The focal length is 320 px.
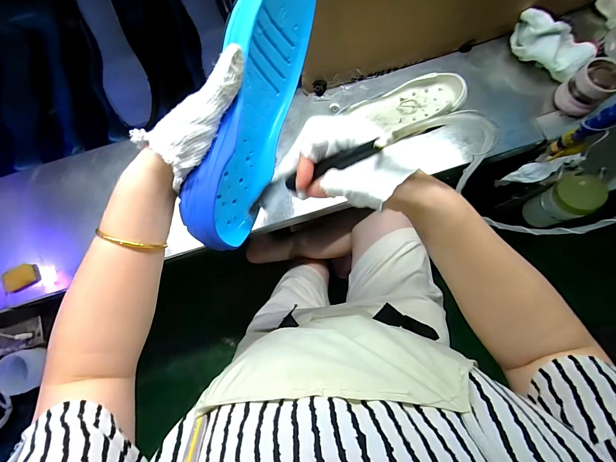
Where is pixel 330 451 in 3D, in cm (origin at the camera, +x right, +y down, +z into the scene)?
(1.1, 11.3, 16.2)

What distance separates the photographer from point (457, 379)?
0.228m

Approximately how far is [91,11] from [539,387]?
83.5 cm

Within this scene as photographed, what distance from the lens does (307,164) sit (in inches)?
10.75

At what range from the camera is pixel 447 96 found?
1.851 feet

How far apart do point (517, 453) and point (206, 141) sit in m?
0.306

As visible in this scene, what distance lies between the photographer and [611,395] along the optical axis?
22.4cm

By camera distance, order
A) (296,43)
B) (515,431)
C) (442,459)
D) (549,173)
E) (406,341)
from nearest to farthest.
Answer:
(442,459), (515,431), (406,341), (296,43), (549,173)

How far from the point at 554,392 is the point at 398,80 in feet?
1.757

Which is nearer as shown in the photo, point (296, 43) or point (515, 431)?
point (515, 431)

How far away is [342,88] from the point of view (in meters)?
0.601

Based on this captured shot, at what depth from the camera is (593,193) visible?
59.3cm

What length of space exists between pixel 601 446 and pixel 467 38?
0.642 metres

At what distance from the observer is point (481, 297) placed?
11.74 inches

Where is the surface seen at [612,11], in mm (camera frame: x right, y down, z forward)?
(559, -403, 612)

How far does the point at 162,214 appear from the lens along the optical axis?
29.3 centimetres

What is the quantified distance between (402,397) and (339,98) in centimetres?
52.5

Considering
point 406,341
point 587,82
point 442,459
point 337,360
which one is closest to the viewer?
point 442,459

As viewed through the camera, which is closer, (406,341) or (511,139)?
(406,341)

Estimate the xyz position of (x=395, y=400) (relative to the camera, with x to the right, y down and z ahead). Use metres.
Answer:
(0.058, 0.112, 0.213)

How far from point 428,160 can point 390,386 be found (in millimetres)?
457

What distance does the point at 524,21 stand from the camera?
565mm

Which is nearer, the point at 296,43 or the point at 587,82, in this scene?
the point at 296,43
